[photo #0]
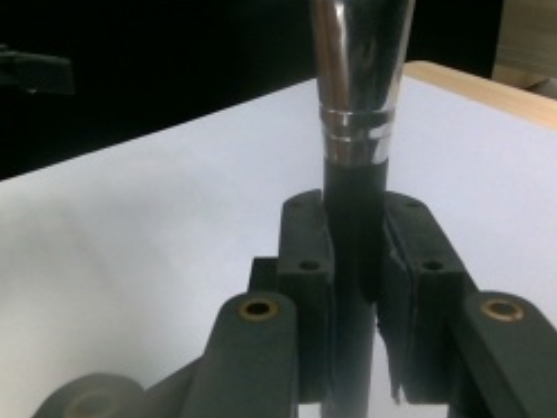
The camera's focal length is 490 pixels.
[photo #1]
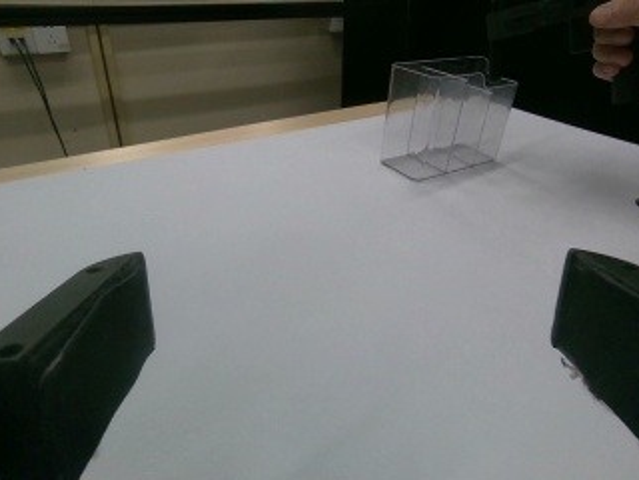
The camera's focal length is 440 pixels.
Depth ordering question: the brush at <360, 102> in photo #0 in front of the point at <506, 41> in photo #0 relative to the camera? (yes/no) Yes
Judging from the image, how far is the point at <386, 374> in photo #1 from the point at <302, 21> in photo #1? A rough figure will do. Approx. 173 cm
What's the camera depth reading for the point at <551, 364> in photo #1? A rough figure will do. Approx. 24 cm
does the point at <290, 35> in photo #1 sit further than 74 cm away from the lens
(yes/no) Yes
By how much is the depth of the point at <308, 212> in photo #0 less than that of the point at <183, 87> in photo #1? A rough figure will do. 144 cm
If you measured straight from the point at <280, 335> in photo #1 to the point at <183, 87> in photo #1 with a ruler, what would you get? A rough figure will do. Approx. 148 cm
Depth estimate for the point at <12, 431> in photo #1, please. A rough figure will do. Approx. 6 cm
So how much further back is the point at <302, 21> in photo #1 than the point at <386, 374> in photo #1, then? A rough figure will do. Approx. 146 cm
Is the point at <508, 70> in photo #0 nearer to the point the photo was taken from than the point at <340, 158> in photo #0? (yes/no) No
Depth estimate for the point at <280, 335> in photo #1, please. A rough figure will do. Approx. 25 cm
